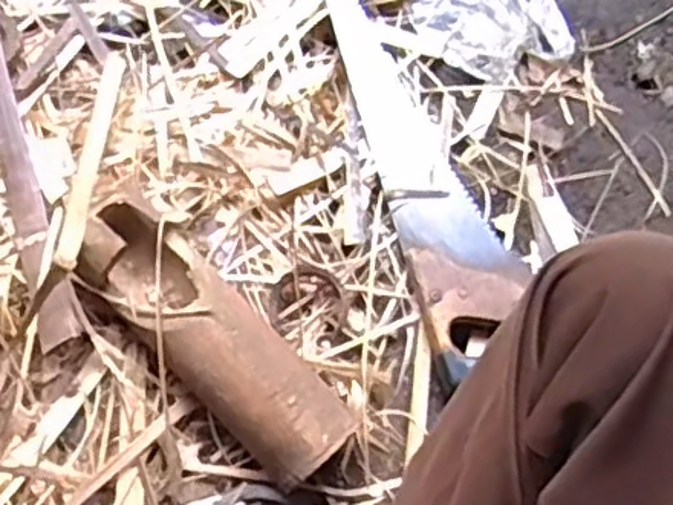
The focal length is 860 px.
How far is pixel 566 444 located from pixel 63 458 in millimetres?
443

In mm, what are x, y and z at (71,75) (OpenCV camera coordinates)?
(-275, -183, 868)

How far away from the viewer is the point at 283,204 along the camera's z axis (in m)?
0.84

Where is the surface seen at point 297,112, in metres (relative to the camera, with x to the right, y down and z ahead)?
(-0.039, -0.139, 0.845)

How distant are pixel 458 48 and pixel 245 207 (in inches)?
13.17

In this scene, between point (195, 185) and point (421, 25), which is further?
point (421, 25)

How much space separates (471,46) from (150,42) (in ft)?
1.18

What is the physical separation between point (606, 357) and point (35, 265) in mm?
493

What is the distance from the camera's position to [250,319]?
72.7cm

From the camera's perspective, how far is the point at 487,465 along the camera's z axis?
1.556 feet

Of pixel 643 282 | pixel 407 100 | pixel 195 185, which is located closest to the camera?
pixel 643 282

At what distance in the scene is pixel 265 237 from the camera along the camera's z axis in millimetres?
811

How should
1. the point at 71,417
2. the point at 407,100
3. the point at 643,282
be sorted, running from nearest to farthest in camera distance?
the point at 643,282, the point at 71,417, the point at 407,100

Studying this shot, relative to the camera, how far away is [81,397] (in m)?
0.72

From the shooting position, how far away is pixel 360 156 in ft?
2.83

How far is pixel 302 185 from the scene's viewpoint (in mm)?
836

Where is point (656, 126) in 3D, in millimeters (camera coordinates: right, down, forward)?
(355, -141, 965)

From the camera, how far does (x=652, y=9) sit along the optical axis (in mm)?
1056

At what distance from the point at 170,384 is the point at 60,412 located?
0.302ft

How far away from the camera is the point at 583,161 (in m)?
0.94

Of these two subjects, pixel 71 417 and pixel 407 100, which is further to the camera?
pixel 407 100

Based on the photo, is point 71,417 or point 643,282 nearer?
point 643,282

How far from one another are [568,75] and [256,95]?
0.38 meters
